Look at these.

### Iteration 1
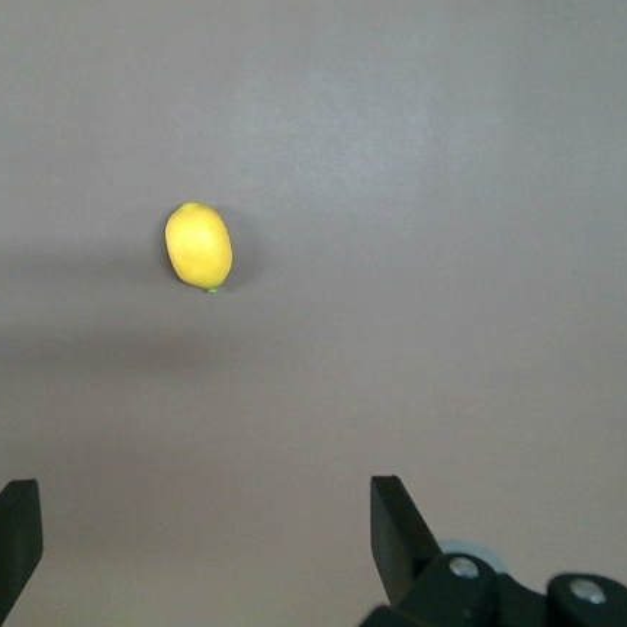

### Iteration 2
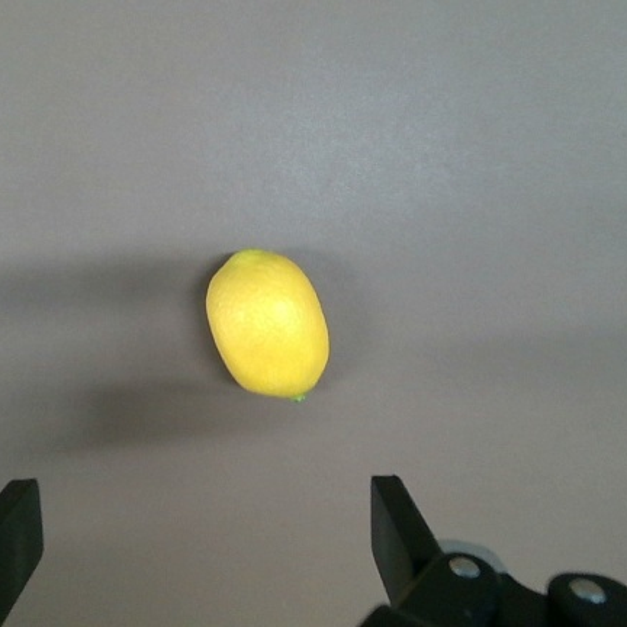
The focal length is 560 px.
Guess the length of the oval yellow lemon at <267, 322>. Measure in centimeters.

8.4 centimetres

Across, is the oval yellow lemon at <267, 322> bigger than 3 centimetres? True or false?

true

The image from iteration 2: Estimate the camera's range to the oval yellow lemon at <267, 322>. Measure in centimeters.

28.4 centimetres

